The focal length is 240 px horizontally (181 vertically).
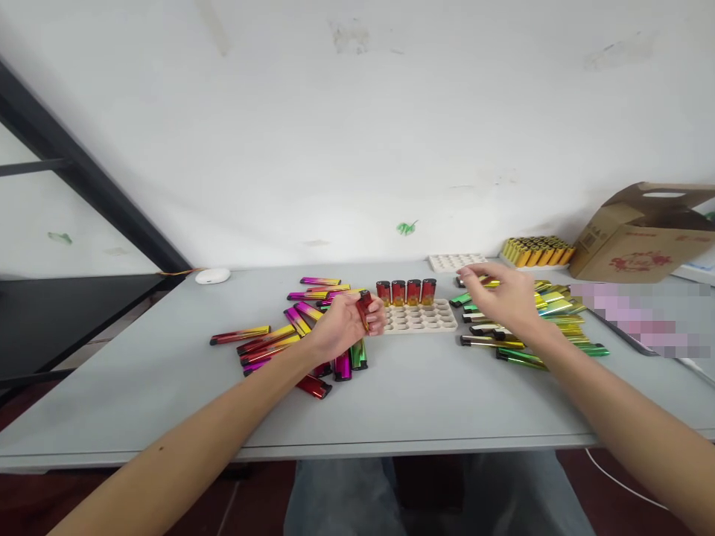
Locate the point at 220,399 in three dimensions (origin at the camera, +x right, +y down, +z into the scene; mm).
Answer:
(-128, 165, 239)

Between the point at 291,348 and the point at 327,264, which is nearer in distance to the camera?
the point at 291,348

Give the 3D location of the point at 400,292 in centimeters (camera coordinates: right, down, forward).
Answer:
(6.9, 5.1, 37.2)

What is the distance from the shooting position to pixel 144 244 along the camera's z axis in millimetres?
524

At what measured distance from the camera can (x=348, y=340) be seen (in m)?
0.30

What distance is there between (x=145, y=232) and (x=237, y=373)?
0.42m

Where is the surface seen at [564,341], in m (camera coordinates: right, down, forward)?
(0.219, 0.103, 0.228)

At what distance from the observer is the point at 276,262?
21.60 inches

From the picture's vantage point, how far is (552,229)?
45.5 centimetres

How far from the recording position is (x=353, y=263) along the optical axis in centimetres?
53.3

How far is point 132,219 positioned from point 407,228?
526 mm

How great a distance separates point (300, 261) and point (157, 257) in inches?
11.48

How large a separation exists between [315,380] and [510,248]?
0.47 metres

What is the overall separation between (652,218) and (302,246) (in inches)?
26.00

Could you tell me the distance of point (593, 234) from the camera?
384mm

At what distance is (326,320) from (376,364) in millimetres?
116

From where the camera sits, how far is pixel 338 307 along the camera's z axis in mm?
269

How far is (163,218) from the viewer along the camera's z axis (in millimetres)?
514

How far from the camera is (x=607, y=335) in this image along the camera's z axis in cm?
29.0
